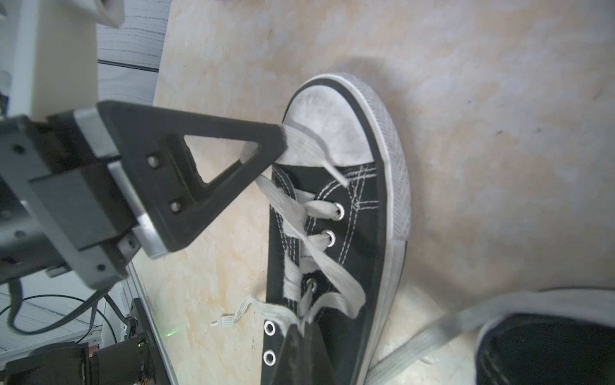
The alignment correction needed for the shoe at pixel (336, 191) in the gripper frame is 1.6 centimeters to the right and 4.2 centimeters up.
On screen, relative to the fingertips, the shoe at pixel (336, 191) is higher.
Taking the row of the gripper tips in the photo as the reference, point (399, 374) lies below it.
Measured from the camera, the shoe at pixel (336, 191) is 11.3 centimeters away.
